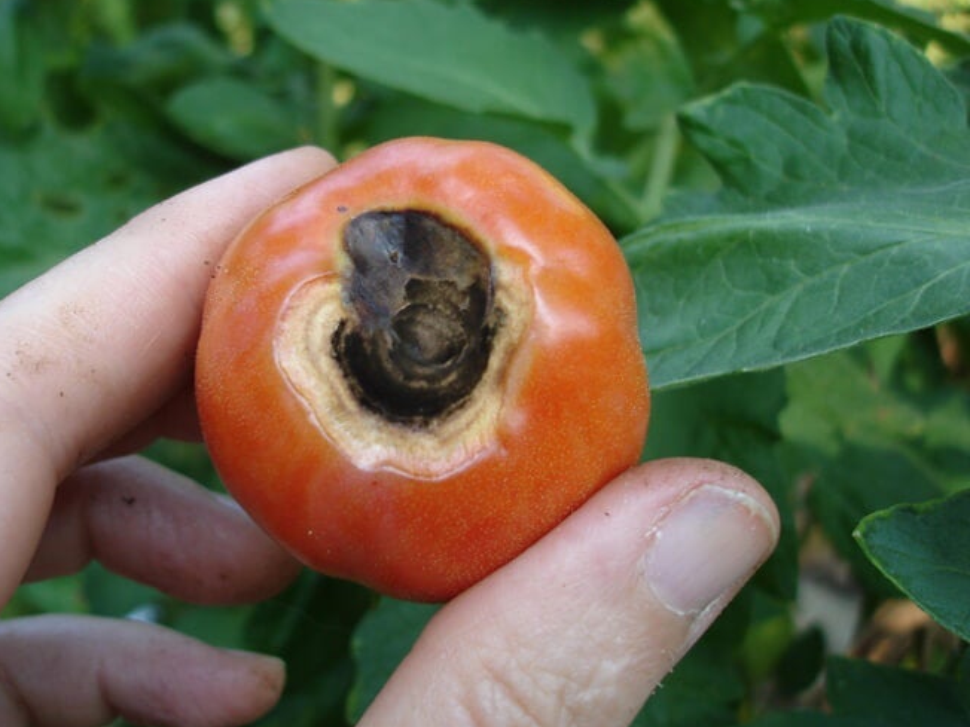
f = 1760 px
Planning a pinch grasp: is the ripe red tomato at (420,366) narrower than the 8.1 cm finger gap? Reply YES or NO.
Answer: YES
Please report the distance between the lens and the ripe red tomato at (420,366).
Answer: About 0.197 m
